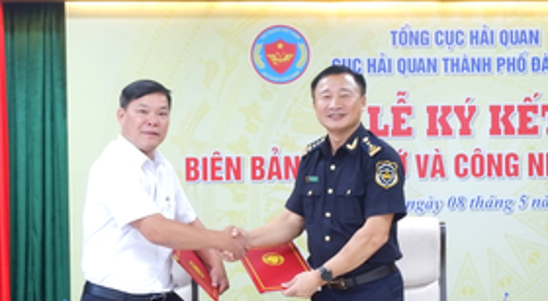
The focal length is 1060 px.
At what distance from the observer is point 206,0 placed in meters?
5.60

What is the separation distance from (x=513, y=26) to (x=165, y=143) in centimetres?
198

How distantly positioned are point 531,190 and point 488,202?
9.5 inches

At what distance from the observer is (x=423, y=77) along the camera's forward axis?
226 inches

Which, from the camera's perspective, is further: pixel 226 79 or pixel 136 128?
pixel 226 79

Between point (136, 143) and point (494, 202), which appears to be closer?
point (136, 143)

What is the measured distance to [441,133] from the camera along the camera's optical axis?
574 cm

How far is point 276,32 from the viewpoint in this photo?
5675 millimetres

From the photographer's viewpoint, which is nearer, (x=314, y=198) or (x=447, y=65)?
(x=314, y=198)

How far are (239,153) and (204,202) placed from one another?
0.32 metres

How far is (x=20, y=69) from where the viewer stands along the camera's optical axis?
5650mm

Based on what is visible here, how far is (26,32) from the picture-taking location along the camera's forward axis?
5.66 meters

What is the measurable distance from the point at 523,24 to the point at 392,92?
80 cm

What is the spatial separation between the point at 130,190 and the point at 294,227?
36.8 inches

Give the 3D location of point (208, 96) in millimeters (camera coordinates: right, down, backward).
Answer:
(-352, -288, -5667)

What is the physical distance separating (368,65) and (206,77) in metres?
0.87

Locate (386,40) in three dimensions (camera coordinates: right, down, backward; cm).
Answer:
(60, -59, -572)

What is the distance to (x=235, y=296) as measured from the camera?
5.69 m

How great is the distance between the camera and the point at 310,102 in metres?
5.68

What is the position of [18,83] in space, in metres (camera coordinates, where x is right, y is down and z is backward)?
(-1.37, -0.36, -5.64)

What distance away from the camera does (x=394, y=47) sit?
5722 millimetres
